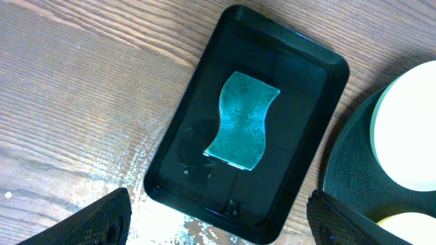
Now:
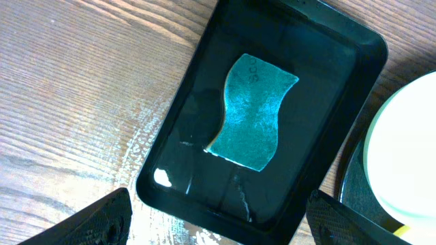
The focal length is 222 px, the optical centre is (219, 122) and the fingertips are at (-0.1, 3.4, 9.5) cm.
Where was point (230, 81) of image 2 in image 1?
[224, 93]
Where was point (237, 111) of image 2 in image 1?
[230, 118]
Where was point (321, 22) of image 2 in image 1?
[296, 47]
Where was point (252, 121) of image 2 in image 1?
[242, 126]
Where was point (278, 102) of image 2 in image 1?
[265, 110]
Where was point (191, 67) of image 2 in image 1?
[191, 83]
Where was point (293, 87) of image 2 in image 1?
[276, 98]
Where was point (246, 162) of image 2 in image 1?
[239, 162]
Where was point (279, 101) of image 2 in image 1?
[265, 110]
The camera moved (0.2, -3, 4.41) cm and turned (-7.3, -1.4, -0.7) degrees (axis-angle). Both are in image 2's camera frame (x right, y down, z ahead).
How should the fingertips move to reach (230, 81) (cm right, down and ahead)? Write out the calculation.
Same point in image 1: (224, 93)
Lens distortion: small
Without the rotation = (224, 93) rotated by (7.3, 1.4, 0.7) degrees = (230, 64)
Parallax in y = 64 - 81 = -17 px
Pixels from centre = 64 - 122 = -58 px
Depth = (focal length * move down - pixels from centre * move ahead) / parallax = (222 * (-3) - (-58) * 4.41) / (-17) = (-666 - (-255.78)) / (-17) = -410.22 / (-17) = 24.1 cm
Right of the camera = (x - centre x) * depth / focal length = (230 - 219) * 24.1 / 222 = 1.2 cm
Down from the camera = (y - centre y) * depth / focal length = (81 - 122) * 24.1 / 222 = -4.5 cm
From the fingertips = (right, down, depth) - fingertips = (1.2, -4.5, 24.1) - (-0.1, 3.4, 9.5) = (1.3, -7.9, 14.6) cm
Between the fingers? no
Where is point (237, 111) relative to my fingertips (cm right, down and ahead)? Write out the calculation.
Same point in image 1: (230, 118)
Lens distortion: small
Without the rotation = (230, 118) rotated by (7.3, 1.4, 0.7) degrees = (236, 90)
Parallax in y = 90 - 111 = -21 px
Pixels from centre = 90 - 122 = -32 px
Depth = (focal length * move down - pixels from centre * move ahead) / parallax = (222 * (-3) - (-32) * 4.41) / (-21) = (-666 - (-141.12)) / (-21) = -524.88 / (-21) = 25.0 cm
Right of the camera = (x - centre x) * depth / focal length = (237 - 219) * 25.0 / 222 = 2.0 cm
Down from the camera = (y - centre y) * depth / focal length = (111 - 122) * 25.0 / 222 = -1.2 cm
From the fingertips = (right, down, depth) - fingertips = (2.0, -1.2, 25.0) - (-0.1, 3.4, 9.5) = (2.1, -4.6, 15.5) cm
Between the fingers? no
